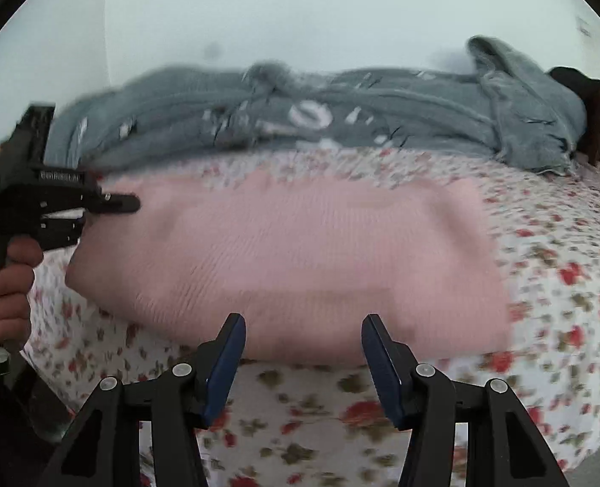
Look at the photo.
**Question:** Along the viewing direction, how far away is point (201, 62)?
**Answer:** 31.3 inches.

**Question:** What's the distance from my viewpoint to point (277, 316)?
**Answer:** 5.4 inches.

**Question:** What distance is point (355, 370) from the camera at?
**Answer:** 5.6 inches.

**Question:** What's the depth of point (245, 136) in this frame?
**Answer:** 23.5 inches.

